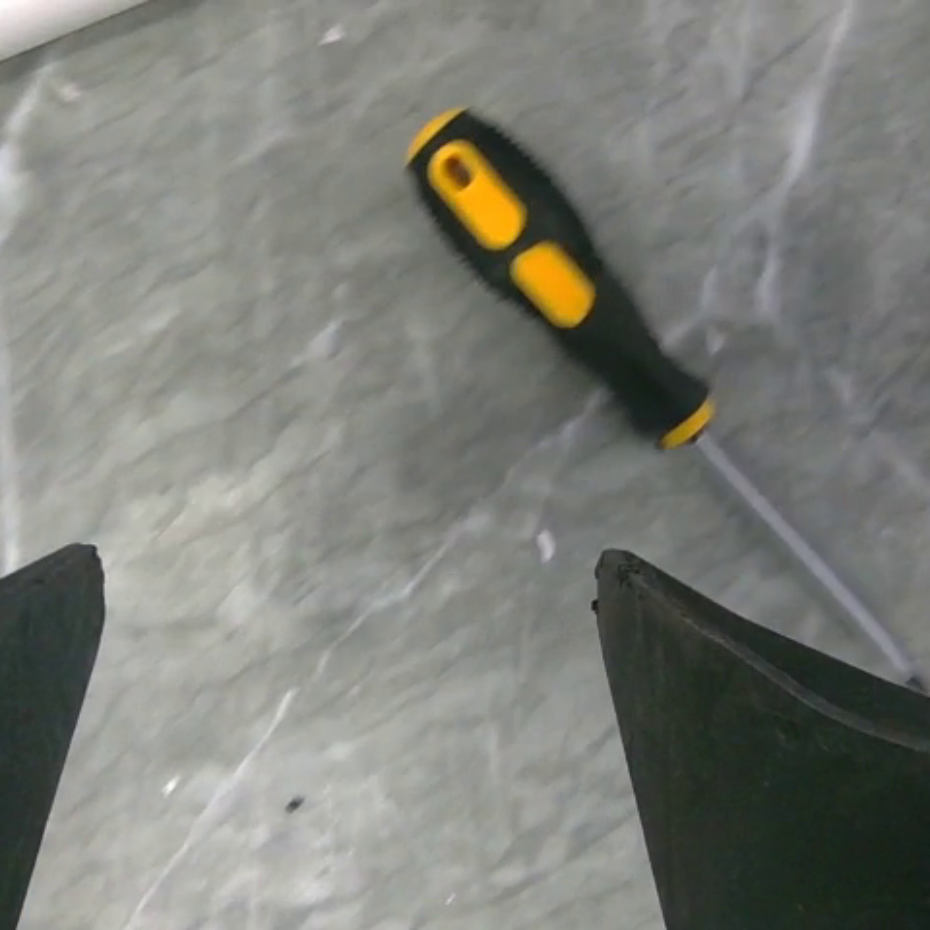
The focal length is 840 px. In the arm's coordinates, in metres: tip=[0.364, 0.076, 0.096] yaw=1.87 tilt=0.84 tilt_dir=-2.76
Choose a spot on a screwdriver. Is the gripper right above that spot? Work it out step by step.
Screwdriver: at (502, 212)
Spot straight below the gripper: (387, 517)
Error right in the image ≈ 0.030 m
Error up in the image ≈ 0.078 m
Image right, in the arm's axes = (cos(yaw), sin(yaw)) = (cos(1.87), sin(1.87)) = (-0.295, 0.956)
Image up, in the arm's axes = (-sin(yaw), cos(yaw)) = (-0.956, -0.295)
Move = error right · image right + error up · image up = 0.030 · (-0.295, 0.956) + 0.078 · (-0.956, -0.295) = (-0.083, 0.006) m
Goal = tip + move = (0.364, 0.076) + (-0.083, 0.006) = (0.281, 0.082) m
Distance to move = √((-0.083)² + 0.006²) = 0.083 m
Lined up (within 0.02 m)? 0.083 ≥ 0.02, so no
